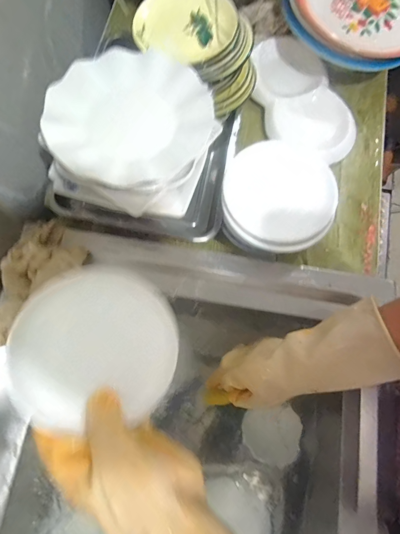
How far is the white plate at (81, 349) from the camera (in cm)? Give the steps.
Endpoints: (5, 347), (179, 347)
Physical size ≈ 16.3 cm
Size in the image = 179 - 5 = 174 px
Focal length ≈ 310 px
Distance = focal length * physical size / size in the image = 310 * 16.3 / 174 = 29.0 cm
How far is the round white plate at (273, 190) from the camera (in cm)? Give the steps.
Endpoints: (222, 196), (338, 196)
Physical size ≈ 17.0 cm
Size in the image = 338 - 222 = 116 px
Distance = focal length * physical size / size in the image = 310 * 17.0 / 116 = 45.4 cm
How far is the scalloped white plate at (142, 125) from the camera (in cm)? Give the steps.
Endpoints: (40, 123), (220, 124)
Physical size ≈ 24.4 cm
Size in the image = sqrt((220 - 40)^2 + (124 - 123)^2) = 180 px
Distance = focal length * physical size / size in the image = 310 * 24.4 / 180 = 42.0 cm
